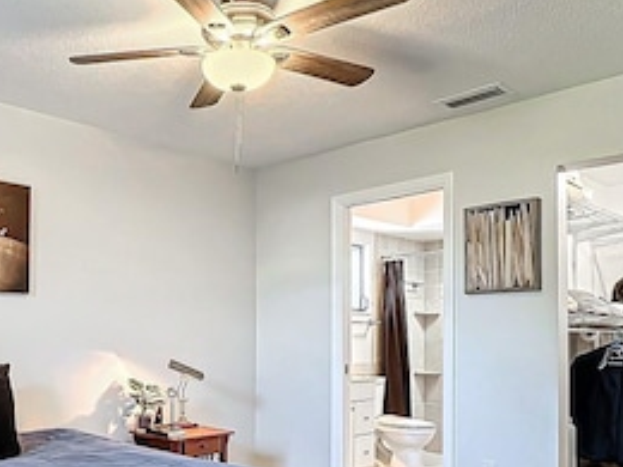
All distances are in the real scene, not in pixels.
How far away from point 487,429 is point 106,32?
289 centimetres

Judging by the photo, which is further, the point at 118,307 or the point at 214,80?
the point at 118,307

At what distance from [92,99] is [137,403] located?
1.79 meters

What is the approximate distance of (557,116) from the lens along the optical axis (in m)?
3.91

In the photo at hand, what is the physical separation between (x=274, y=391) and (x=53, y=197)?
216cm

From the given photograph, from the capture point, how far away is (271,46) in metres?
2.61

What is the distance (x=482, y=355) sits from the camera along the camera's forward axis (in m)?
4.01

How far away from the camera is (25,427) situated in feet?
11.2

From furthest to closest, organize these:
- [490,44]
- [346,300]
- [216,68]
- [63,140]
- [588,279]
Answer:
[588,279] → [346,300] → [63,140] → [490,44] → [216,68]

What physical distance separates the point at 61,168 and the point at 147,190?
2.17 feet

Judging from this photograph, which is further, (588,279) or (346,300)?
(588,279)

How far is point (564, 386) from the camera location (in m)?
3.74

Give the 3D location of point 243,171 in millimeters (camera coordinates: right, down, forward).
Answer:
(-554, -448, 5154)

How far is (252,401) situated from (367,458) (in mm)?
1262

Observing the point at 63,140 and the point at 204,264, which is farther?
the point at 204,264

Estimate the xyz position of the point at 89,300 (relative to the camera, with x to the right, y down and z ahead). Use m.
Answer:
(-1.35, 0.40, 3.87)

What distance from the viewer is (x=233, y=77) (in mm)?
2443

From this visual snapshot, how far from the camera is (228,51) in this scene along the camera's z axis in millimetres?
2417

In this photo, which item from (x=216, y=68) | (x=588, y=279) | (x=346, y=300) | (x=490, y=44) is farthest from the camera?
(x=588, y=279)

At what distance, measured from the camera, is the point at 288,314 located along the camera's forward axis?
4899mm

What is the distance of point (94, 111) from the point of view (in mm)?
3739

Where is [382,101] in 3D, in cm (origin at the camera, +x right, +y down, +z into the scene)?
(33, -67, 387)

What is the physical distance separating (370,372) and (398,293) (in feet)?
2.72
